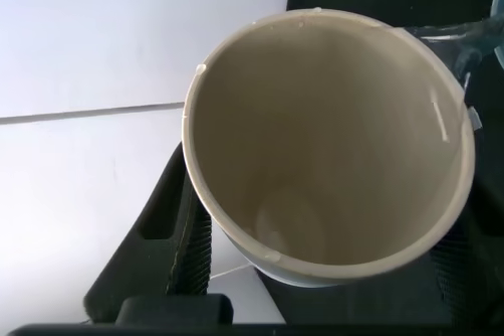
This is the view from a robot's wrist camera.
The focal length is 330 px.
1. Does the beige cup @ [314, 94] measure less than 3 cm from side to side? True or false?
False.
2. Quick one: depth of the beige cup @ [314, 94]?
12.0 cm.
